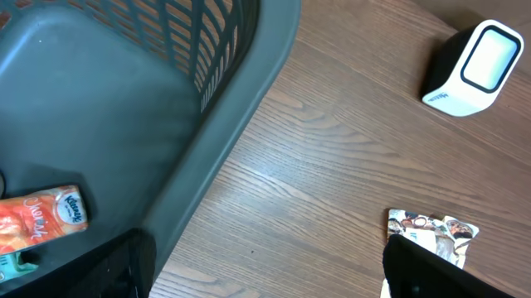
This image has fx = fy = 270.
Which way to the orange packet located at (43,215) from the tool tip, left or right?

left

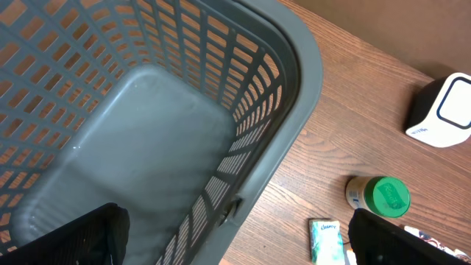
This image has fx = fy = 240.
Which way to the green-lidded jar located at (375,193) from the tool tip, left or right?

right

